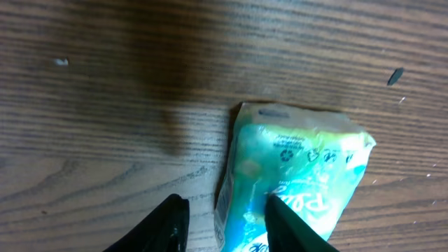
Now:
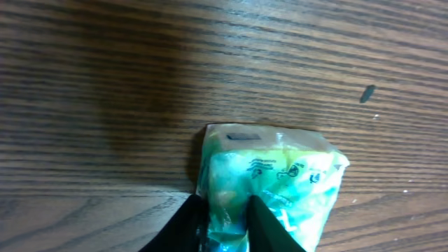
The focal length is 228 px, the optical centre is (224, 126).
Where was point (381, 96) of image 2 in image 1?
[410, 80]
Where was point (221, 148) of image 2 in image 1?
[251, 121]
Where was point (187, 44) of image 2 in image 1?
[224, 27]
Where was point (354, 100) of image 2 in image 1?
[381, 82]
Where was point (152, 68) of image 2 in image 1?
[193, 48]
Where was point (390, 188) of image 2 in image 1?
[413, 171]
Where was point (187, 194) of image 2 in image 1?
[218, 165]
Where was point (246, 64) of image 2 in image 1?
[278, 46]
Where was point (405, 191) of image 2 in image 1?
[428, 175]
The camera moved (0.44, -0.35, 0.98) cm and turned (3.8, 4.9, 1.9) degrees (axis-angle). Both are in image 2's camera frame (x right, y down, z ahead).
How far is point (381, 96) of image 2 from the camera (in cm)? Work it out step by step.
Same point in image 1: (410, 80)
Lens distortion: small
Corrected for the turn = (410, 80) rotated by (-3.8, -4.9, -1.9) degrees = (377, 93)
Disparity in x = 377 − 381 = -4 px, too small to triangulate
Depth by eye ≈ 10.2 cm
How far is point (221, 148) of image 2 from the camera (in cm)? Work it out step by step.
Same point in image 1: (251, 121)
Lens distortion: small
Corrected for the turn = (251, 121) rotated by (-3.8, -4.9, -1.9) degrees = (231, 136)
Disparity in y = 136 − 148 = -12 px
Pixels from centre = 136 − 126 = 10 px
Depth = (focal length × move down − pixels from centre × move ahead) / disparity = (228 × (-0.35) − 10 × 0.98) / (-12) = (-79.8 − 9.8) / (-12) = -89.6 / (-12) = 7.5 cm
